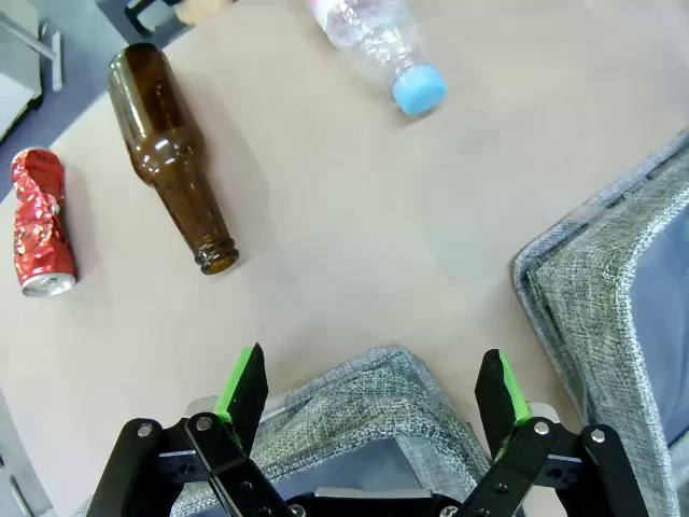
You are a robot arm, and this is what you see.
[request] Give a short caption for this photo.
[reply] A robot gripper hovers over a table with a bottle, a can and fabric bins.
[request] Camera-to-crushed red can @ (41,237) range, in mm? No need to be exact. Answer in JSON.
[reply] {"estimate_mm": 248}
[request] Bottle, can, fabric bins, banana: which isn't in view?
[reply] Banana
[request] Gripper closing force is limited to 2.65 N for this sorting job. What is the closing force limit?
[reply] 2.65 N
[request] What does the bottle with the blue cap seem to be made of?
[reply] It seems to be made of clear plastic.
